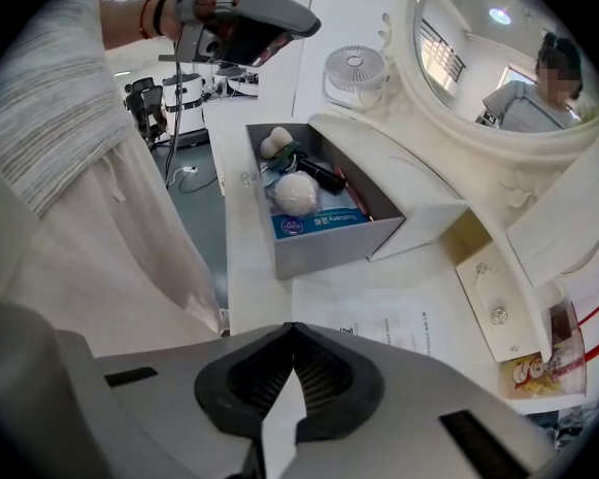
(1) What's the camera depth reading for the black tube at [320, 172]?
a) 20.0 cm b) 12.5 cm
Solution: a
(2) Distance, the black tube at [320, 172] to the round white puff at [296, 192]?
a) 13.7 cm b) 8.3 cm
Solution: b
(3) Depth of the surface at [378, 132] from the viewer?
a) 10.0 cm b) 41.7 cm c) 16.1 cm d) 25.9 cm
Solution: d
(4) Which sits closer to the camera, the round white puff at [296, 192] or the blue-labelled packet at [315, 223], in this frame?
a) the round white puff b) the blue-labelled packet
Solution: a
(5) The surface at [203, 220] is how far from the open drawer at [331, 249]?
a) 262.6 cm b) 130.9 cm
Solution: b
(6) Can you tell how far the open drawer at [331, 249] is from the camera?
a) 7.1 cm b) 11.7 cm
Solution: b
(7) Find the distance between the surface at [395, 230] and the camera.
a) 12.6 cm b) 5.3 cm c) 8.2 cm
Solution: a
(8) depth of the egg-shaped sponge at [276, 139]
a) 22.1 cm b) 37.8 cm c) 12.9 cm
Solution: a
